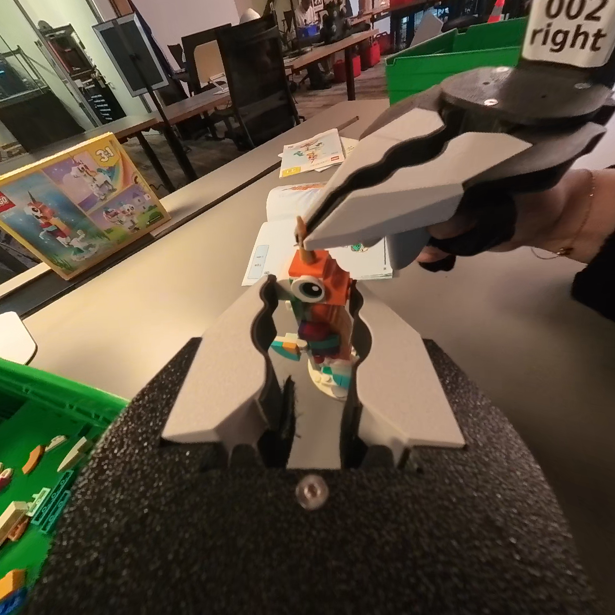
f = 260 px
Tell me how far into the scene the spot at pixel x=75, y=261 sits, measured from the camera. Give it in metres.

0.415 metres

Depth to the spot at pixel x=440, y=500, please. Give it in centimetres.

4.8 centimetres

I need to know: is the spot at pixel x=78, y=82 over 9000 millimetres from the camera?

no

